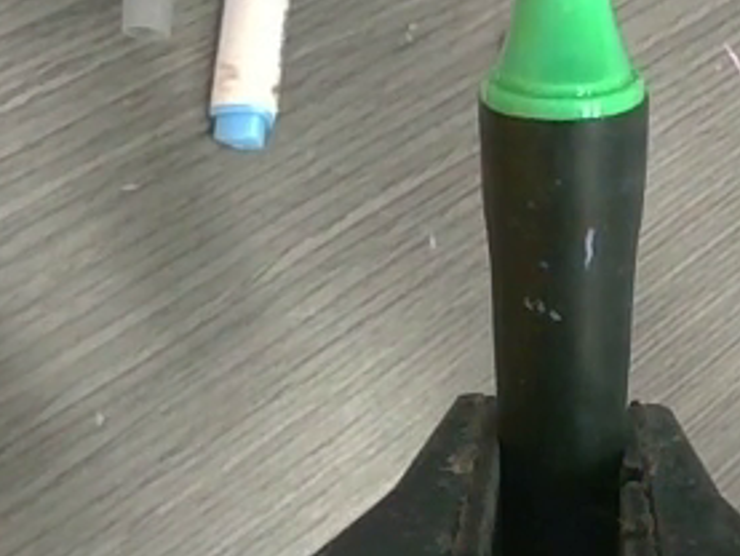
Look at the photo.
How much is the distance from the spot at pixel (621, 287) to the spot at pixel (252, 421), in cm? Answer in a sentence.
The vector from the spot at pixel (621, 287) to the spot at pixel (252, 421) has a length of 14.4 centimeters.
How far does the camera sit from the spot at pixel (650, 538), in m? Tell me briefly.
The depth of the spot at pixel (650, 538) is 0.094 meters.
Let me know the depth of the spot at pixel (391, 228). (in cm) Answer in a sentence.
From the lens, the spot at pixel (391, 228) is about 26.0 centimeters away.
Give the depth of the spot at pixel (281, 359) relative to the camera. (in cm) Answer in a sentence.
From the viewpoint of this photo, the spot at pixel (281, 359) is 24.8 centimeters away.
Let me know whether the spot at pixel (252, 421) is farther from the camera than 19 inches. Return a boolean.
false
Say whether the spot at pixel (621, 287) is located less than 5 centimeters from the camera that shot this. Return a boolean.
false
